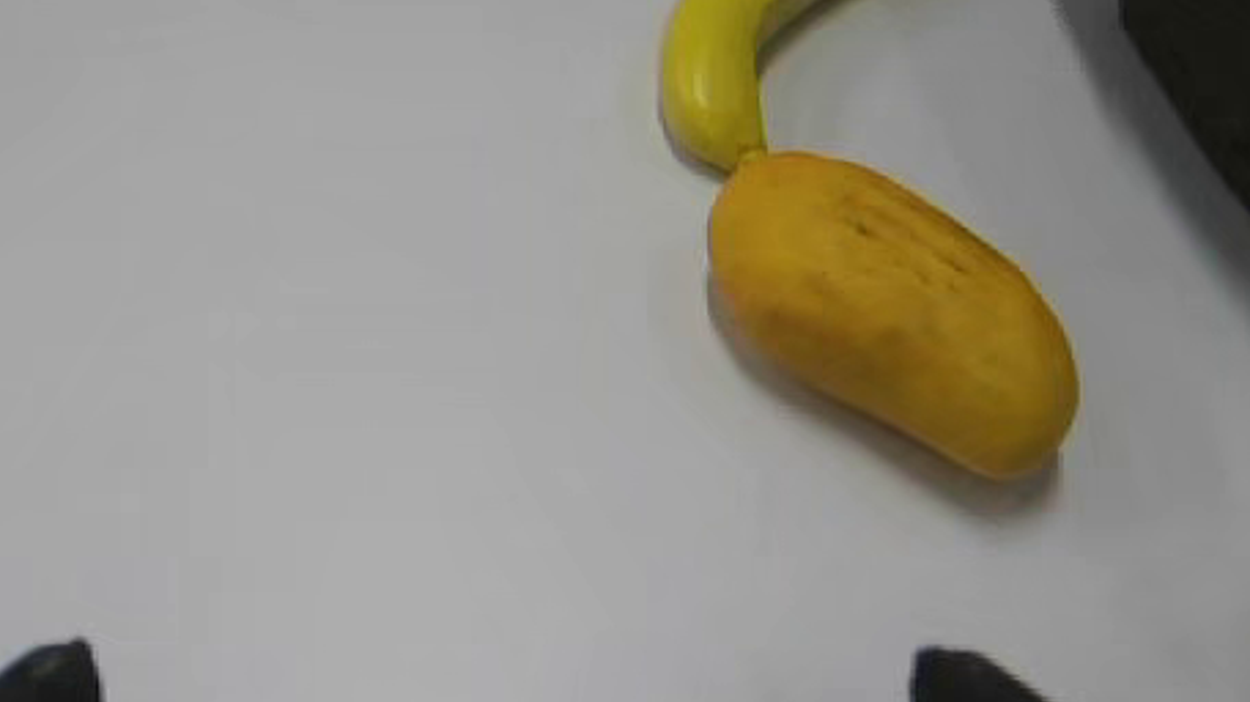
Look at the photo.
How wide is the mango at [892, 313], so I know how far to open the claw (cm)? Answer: roughly 5.8 centimetres
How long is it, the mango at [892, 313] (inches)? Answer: around 4.3 inches
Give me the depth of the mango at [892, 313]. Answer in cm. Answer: Estimated at 35.3 centimetres.
